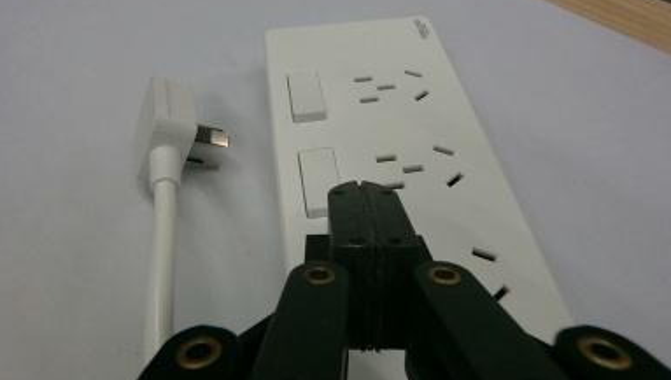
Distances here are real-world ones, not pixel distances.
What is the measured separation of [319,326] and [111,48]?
22.5 cm

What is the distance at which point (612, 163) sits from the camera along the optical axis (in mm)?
179

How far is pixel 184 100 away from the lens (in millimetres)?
151

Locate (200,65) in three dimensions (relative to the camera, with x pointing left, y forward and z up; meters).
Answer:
(0.074, 0.207, 0.069)

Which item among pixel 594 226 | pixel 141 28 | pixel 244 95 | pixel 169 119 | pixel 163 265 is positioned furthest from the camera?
pixel 141 28

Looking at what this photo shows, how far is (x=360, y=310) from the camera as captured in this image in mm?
79

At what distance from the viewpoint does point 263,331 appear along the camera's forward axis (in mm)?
67

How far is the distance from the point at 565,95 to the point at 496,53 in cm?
4.4

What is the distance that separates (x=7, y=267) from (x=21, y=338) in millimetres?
31

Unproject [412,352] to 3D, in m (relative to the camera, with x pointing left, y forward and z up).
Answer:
(-0.015, 0.076, -0.032)

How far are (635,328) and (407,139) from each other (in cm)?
10.8

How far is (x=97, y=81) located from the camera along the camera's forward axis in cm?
20.0

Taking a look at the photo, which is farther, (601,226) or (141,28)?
(141,28)

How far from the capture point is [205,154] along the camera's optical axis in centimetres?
16.9

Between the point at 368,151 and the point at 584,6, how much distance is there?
0.24m

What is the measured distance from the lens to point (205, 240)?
0.503 ft

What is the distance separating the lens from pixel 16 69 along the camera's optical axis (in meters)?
0.20

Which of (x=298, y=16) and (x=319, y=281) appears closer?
(x=319, y=281)

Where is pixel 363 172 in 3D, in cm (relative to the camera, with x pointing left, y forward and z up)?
(-1.0, 14.4, 0.7)

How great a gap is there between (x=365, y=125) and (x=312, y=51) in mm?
51

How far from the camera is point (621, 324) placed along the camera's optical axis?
0.462 ft

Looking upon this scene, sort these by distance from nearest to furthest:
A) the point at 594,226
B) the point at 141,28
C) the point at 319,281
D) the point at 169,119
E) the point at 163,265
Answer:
the point at 319,281 → the point at 163,265 → the point at 169,119 → the point at 594,226 → the point at 141,28
